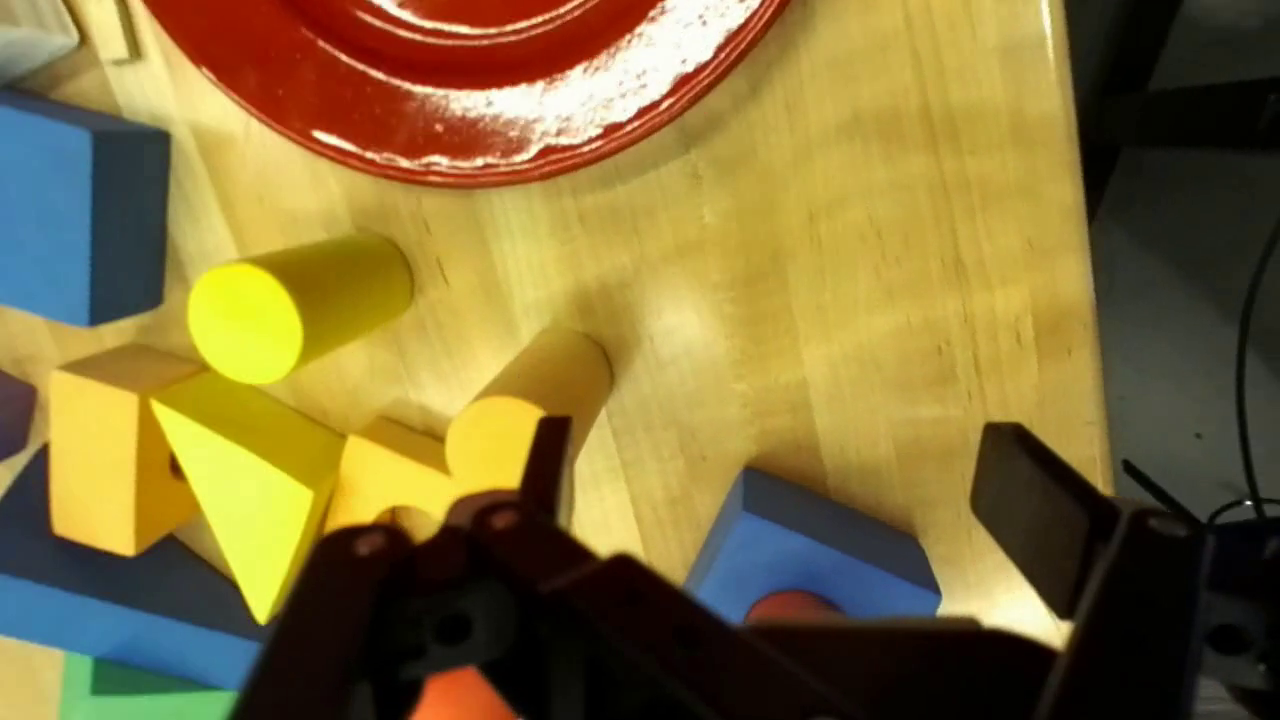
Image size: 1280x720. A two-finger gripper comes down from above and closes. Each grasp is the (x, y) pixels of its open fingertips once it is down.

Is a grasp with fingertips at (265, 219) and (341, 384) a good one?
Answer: Yes

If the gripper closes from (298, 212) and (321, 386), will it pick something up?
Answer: Yes

